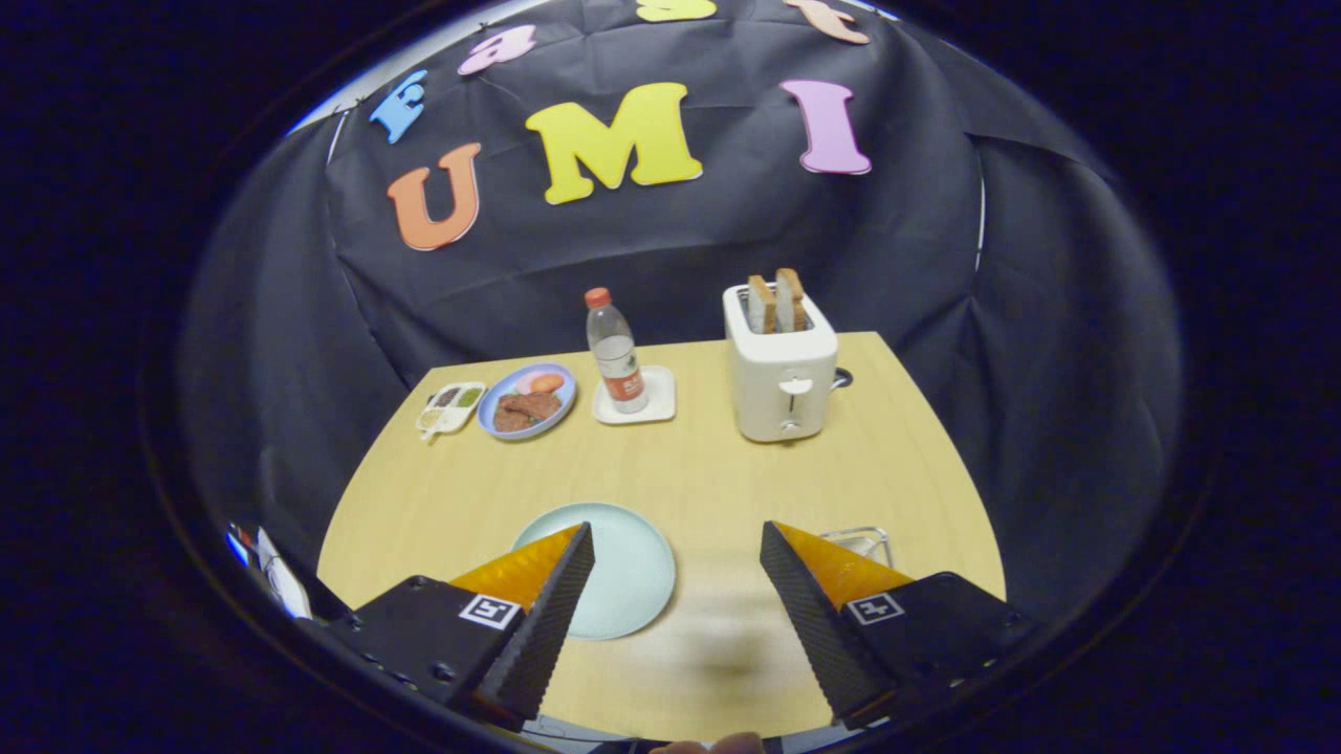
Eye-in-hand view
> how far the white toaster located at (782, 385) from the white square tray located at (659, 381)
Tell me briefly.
About 27.1 centimeters, straight-line.
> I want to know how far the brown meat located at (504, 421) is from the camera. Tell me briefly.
That's 52.9 centimeters.
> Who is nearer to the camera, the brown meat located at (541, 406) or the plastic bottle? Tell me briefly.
The plastic bottle is closest.
